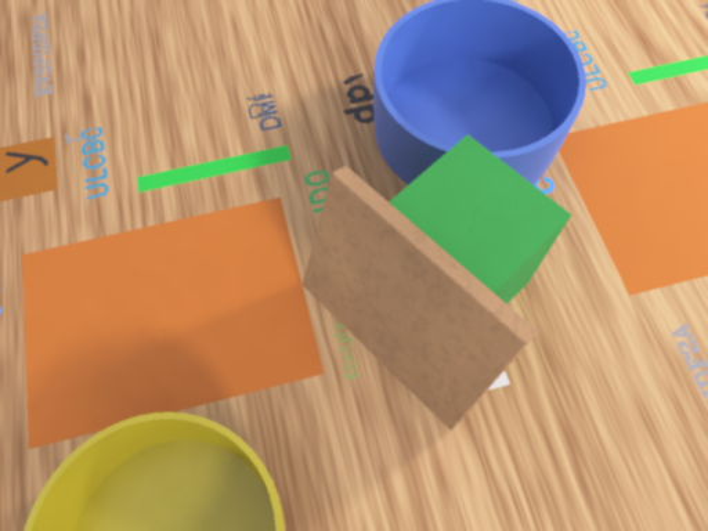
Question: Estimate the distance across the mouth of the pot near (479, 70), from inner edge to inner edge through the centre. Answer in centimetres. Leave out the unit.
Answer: 10

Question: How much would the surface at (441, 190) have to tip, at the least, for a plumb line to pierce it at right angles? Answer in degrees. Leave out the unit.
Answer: 0

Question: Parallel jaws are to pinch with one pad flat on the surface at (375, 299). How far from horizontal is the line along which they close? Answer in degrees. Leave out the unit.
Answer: 18

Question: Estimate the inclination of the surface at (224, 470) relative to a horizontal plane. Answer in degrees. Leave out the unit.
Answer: 0

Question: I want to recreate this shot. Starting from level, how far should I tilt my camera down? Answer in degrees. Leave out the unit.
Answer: 65

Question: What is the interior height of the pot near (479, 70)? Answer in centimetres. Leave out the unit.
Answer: 4

